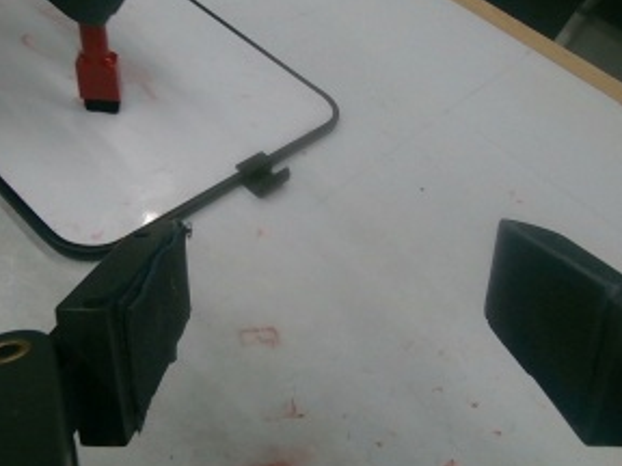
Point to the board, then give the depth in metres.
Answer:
(201,98), 0.231 metres

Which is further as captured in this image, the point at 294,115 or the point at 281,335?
the point at 294,115

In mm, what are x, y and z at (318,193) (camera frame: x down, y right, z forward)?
(-18, 3, 216)

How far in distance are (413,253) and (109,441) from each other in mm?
160

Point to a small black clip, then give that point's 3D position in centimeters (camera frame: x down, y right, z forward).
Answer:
[260, 173], at (-2.6, -2.2, 20.8)

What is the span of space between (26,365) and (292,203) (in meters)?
0.152

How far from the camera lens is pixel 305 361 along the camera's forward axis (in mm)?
163

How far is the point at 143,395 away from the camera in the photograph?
74mm

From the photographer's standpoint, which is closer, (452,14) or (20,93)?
(20,93)

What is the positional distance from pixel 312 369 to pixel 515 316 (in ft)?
0.280

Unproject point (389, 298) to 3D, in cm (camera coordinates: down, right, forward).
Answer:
(2.6, 3.2, 18.9)

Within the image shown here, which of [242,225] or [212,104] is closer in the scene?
[242,225]

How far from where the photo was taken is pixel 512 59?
0.361 meters

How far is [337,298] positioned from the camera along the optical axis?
0.183 m

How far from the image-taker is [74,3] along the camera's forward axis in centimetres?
16.5

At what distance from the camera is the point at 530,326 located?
0.088 metres

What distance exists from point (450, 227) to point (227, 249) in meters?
0.108

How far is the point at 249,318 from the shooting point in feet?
0.548

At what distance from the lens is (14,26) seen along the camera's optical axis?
22.8 centimetres
